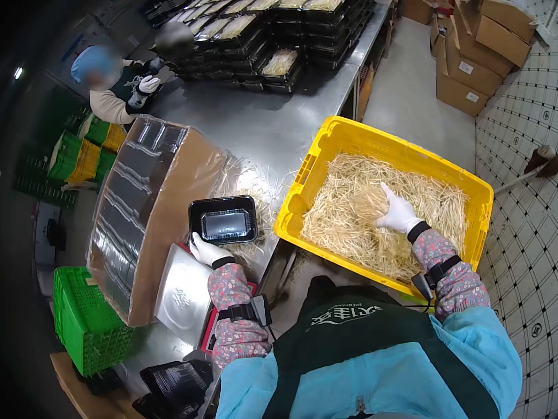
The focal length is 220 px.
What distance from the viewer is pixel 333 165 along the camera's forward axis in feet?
2.47

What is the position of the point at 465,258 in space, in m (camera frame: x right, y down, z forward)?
(0.527, 0.146, 0.428)

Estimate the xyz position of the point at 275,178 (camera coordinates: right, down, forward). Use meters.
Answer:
(-0.012, -0.101, 0.694)

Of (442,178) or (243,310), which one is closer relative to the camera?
(243,310)

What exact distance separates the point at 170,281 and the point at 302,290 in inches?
35.92

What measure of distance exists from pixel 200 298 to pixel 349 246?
48.7 cm

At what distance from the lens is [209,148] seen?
66.2cm

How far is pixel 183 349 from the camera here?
0.66 meters

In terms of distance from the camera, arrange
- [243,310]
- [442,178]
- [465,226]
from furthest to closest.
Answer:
1. [442,178]
2. [465,226]
3. [243,310]

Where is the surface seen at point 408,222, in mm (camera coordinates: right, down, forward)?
(300, 31, 436)

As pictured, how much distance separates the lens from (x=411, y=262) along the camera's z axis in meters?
0.56

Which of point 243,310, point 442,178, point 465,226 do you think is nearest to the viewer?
point 243,310

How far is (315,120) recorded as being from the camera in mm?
701

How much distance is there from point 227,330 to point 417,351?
0.34 meters

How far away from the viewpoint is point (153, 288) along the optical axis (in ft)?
2.02

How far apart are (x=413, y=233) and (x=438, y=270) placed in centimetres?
10.6

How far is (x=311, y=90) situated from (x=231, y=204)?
51.6cm

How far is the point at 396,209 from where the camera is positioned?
18.32 inches

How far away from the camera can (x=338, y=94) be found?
69.7cm

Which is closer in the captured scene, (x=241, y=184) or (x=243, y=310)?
(x=243, y=310)

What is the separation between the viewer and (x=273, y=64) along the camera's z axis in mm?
654

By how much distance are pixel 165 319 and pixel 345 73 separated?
3.716ft
